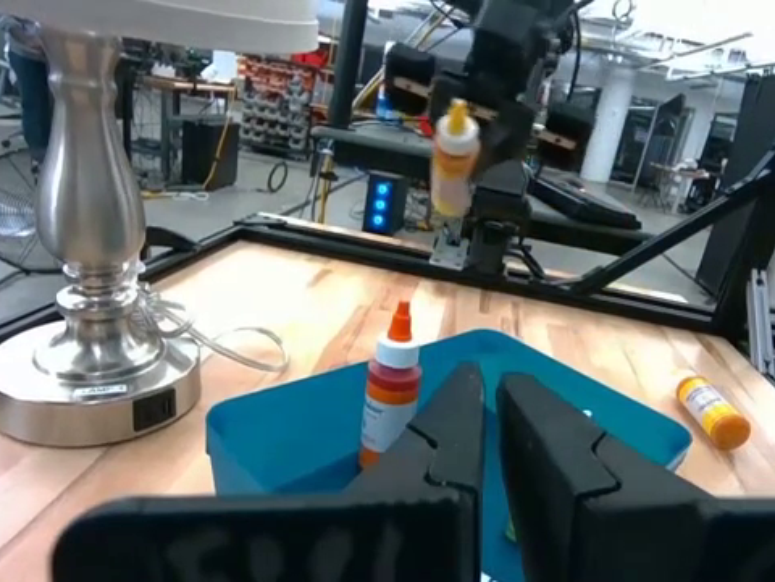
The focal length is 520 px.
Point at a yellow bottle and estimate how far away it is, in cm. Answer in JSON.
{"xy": [722, 421], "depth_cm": 52.2}
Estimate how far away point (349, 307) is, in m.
0.71
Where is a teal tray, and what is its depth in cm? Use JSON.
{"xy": [284, 430], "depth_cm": 33.7}
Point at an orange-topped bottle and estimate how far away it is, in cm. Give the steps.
Pixel: (396, 372)
Endpoints: (366, 382), (418, 388)
Apparent size = √((418 - 366)² + (388 - 382)²) = 52 px
Actual size ≈ 3.2 cm
Depth = focal length · actual size / apparent size = 520 · 3.2 / 52 = 32.0 cm
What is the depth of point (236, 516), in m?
0.04
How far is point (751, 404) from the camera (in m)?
0.65
